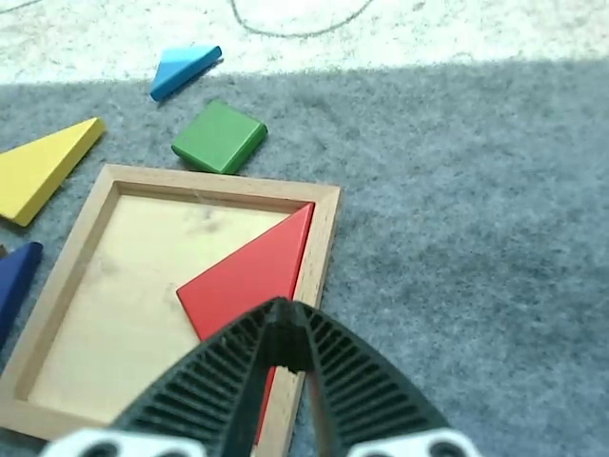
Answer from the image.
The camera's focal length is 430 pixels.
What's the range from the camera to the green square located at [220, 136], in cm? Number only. 21
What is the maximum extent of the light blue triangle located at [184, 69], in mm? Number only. 38
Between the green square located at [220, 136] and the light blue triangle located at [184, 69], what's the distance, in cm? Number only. 6
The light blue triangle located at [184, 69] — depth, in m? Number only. 0.24
